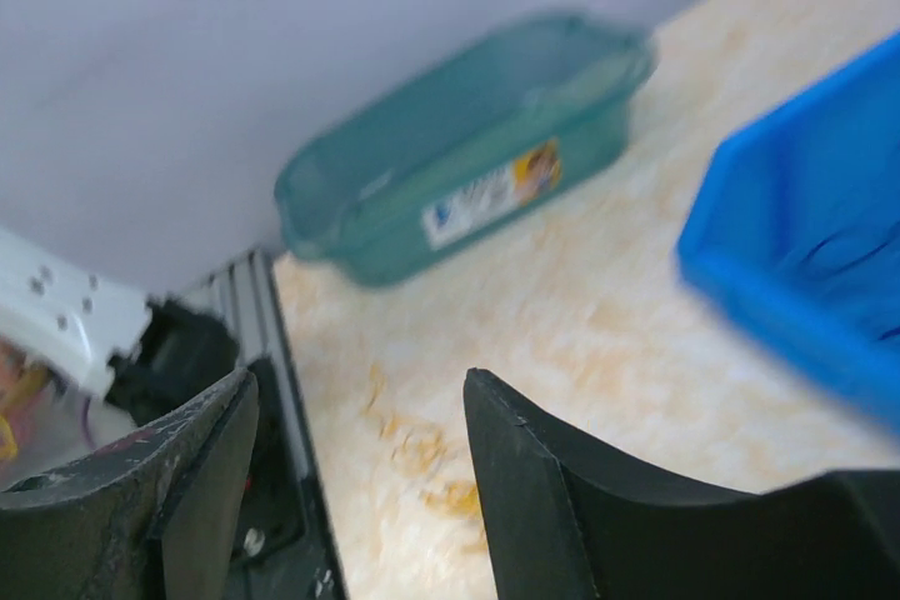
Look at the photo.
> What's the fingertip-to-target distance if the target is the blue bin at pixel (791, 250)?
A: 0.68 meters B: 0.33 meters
B
